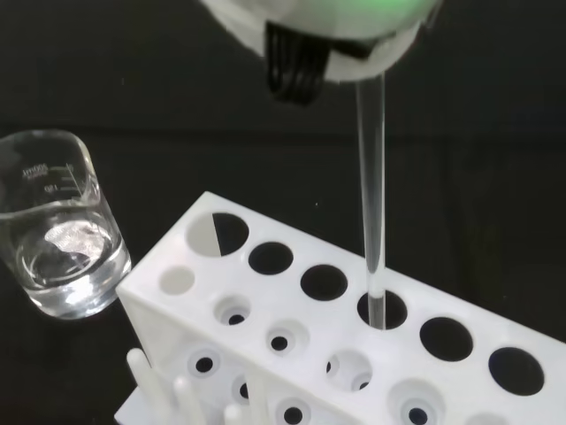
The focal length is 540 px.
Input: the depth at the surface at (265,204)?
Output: 39.8cm
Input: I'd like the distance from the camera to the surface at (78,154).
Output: 30.5cm
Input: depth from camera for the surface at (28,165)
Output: 32.3cm
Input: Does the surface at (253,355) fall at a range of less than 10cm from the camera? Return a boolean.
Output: false
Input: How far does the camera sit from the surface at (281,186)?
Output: 41.0cm
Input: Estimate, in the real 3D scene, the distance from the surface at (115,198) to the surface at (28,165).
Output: 8.9cm
